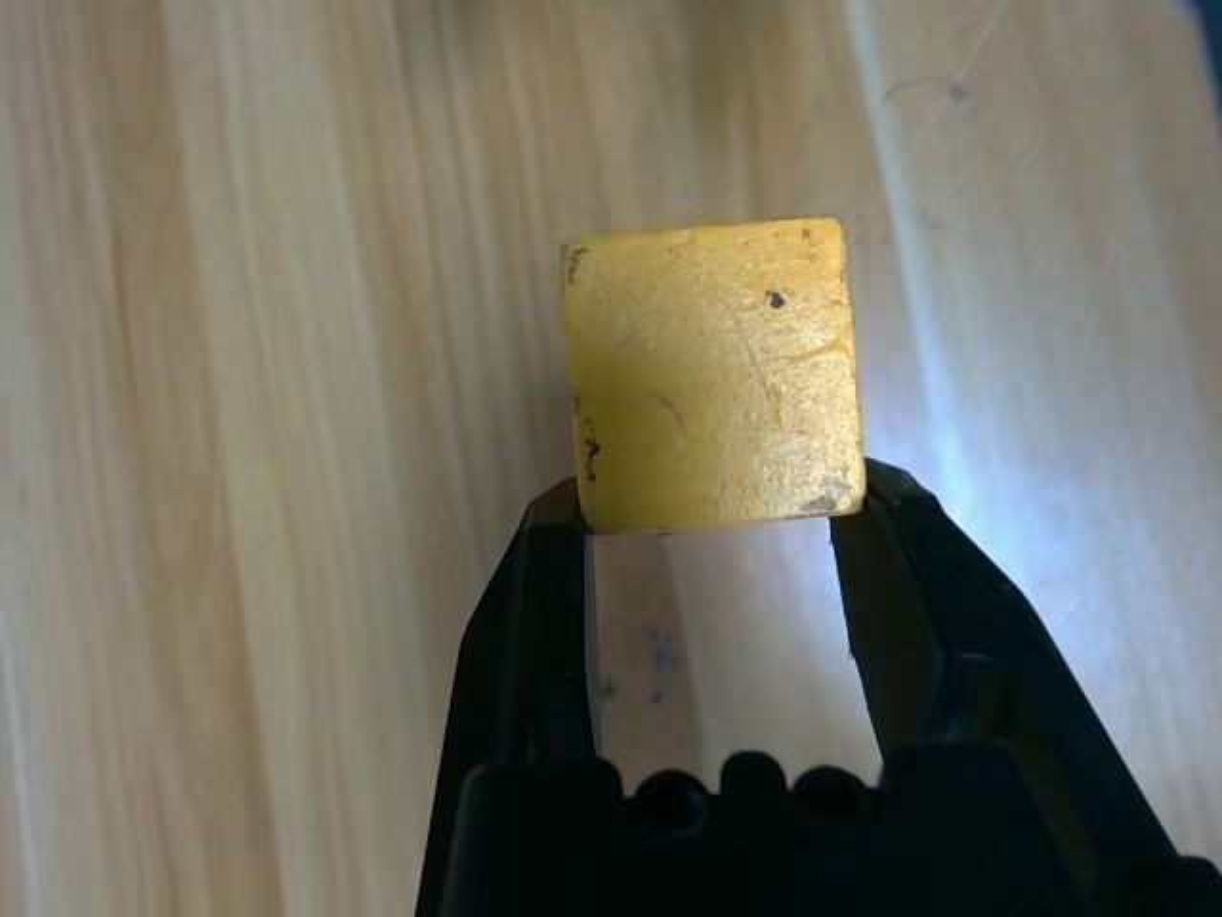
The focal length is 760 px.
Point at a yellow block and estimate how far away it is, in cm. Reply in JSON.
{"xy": [711, 333], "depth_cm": 9.7}
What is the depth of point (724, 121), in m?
0.227
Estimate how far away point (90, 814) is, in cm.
24.2
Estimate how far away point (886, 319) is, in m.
0.218
